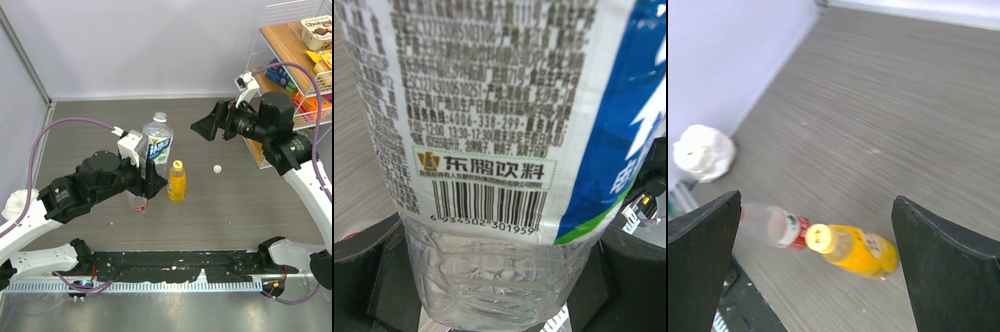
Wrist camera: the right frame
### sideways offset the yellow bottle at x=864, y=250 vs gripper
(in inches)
right: 2.3

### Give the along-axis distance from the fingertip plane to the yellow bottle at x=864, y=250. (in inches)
2.2

